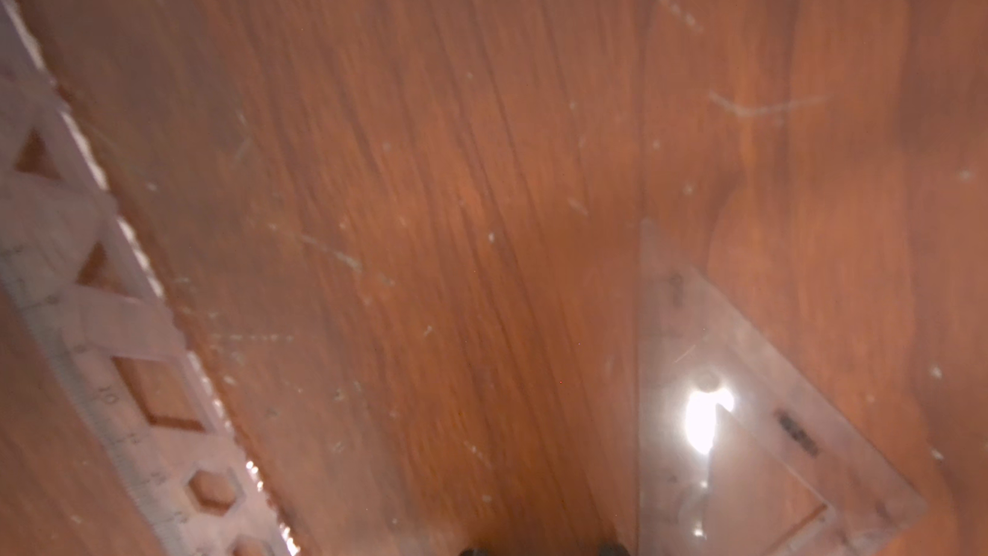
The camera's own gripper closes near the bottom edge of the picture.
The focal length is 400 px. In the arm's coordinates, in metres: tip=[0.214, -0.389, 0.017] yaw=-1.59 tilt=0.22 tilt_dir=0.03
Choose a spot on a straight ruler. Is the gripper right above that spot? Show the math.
Straight ruler: at (121, 421)
Where the gripper would land: (549, 542)
Error right in the picture ≈ -0.101 m
Error up in the picture ≈ 0.028 m
Picture right, in the arm's axes = (cos(yaw), sin(yaw)) = (cos(-1.59), sin(-1.59)) = (-0.019, -1.000)
Picture up, in the arm's axes = (-sin(yaw), cos(yaw)) = (1.000, -0.019)
Move = error right × picture right + error up × picture up = -0.101 × (-0.019, -1.000) + 0.028 × (1.000, -0.019) = (0.030, 0.100) m
Target = tip + move = (0.214, -0.389) + (0.030, 0.100) = (0.244, -0.289) m
Distance to move = √(0.030² + 0.100²) = 0.104 m
Lined up (within 0.02 m)? 0.104 ≥ 0.02, so no
